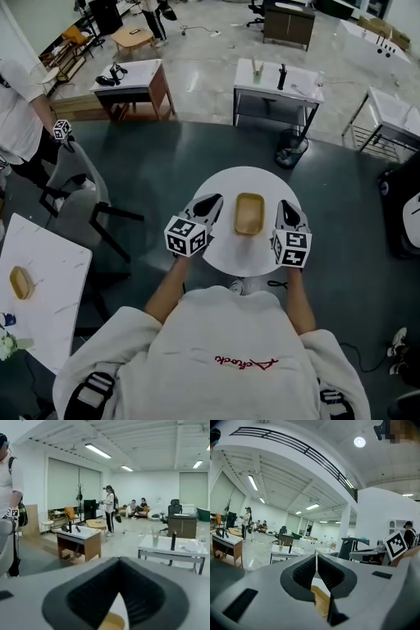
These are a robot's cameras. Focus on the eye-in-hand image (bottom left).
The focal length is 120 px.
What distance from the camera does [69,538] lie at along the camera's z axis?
5.788ft

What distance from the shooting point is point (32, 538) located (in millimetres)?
2820

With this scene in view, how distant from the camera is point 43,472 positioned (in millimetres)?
3363

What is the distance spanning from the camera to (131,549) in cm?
286.0

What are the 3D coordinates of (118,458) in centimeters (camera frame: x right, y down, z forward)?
(47.5, -255.1, 419.7)

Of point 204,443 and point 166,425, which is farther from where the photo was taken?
point 204,443

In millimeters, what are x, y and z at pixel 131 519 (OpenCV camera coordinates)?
(1197, -220, 5536)

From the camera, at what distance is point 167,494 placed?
4.49m

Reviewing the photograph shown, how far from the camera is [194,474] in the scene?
382.1 centimetres

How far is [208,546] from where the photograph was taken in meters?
2.46

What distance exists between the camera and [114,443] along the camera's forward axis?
298.0 cm

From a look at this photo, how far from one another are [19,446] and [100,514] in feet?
14.77

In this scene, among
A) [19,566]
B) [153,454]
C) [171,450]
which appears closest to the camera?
[19,566]

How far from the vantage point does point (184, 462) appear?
11.979ft

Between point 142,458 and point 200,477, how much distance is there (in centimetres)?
261.3

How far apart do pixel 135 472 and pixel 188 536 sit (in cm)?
355.6

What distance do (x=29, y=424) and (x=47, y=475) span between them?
1.88 m

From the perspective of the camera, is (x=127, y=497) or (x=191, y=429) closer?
(x=191, y=429)

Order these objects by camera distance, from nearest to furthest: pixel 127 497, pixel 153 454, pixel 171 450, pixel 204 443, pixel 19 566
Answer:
pixel 19 566
pixel 204 443
pixel 171 450
pixel 153 454
pixel 127 497

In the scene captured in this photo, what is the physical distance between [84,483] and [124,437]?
9.277 ft

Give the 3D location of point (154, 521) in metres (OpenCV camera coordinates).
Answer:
(2.165, -0.105, 5.106)

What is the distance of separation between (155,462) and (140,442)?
1798mm

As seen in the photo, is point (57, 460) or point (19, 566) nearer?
point (19, 566)
